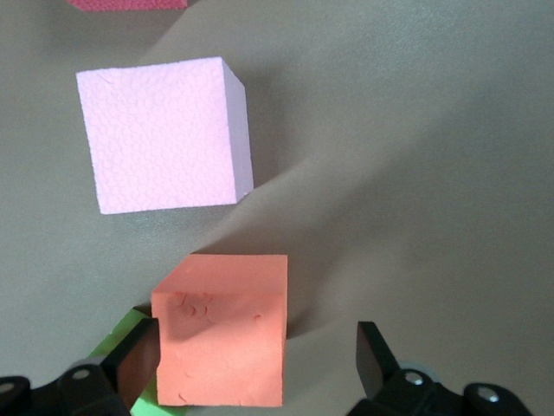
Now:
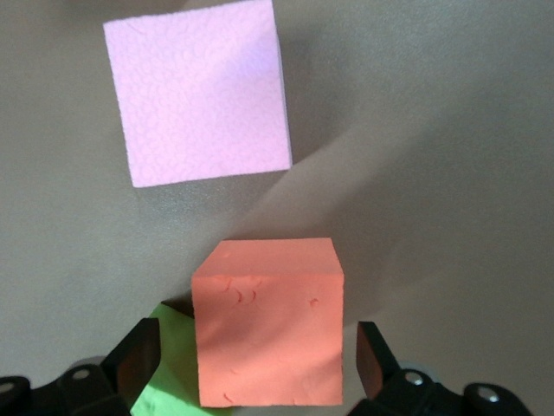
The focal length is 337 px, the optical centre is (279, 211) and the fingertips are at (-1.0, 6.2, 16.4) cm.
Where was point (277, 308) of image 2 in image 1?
[226, 322]
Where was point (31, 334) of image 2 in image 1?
[13, 333]
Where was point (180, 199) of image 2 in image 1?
[152, 215]
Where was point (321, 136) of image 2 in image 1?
[281, 163]
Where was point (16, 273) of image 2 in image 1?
out of view
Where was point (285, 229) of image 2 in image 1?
[246, 245]
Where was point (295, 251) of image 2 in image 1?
[250, 268]
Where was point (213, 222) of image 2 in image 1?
[181, 237]
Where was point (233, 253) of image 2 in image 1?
[194, 269]
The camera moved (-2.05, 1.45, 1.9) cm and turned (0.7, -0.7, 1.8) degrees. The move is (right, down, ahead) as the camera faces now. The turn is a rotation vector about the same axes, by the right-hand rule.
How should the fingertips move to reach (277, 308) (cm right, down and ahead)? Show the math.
Match in image 1: (226, 322)
Lens distortion: small
Corrected for the turn = (226, 322) rotated by (-0.7, 0.7, -1.8) degrees = (234, 328)
Disparity in x = 234 - 277 = -43 px
Pixels from centre = 234 - 279 = -45 px
Depth = (focal length * move right - pixels from centre * move ahead) / disparity = (337 * (-2.05) - (-45) * 1.9) / (-43) = (-690.85 - (-85.5)) / (-43) = -605.35 / (-43) = 14.1 cm
Right of the camera = (x - centre x) * depth / focal length = (277 - 279) * 14.1 / 337 = -0.1 cm
Down from the camera = (y - centre y) * depth / focal length = (308 - 211) * 14.1 / 337 = 4.1 cm
From the fingertips = (right, down, depth) - fingertips = (-0.1, 4.1, 14.1) - (-1.0, 6.2, 16.4) = (0.9, -2.1, -2.3) cm
Between the fingers? no
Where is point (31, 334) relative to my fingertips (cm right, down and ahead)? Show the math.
Match in image 1: (13, 333)
Lens distortion: small
Corrected for the turn = (13, 333) rotated by (-0.7, 0.7, -1.8) degrees = (22, 345)
Disparity in y = 345 - 334 = 11 px
Pixels from centre = 345 - 211 = 134 px
Depth = (focal length * move down - pixels from centre * move ahead) / disparity = (337 * 1.45 - 134 * 1.9) / 11 = (488.65 - 254.6) / 11 = 234.05 / 11 = 21.3 cm
Right of the camera: about -15.9 cm
Down from the camera: about 7.8 cm
From the fingertips = (right, down, depth) - fingertips = (-15.9, 7.8, 21.3) - (-1.0, 6.2, 16.4) = (-14.9, 1.6, 4.9) cm
Between the fingers? no
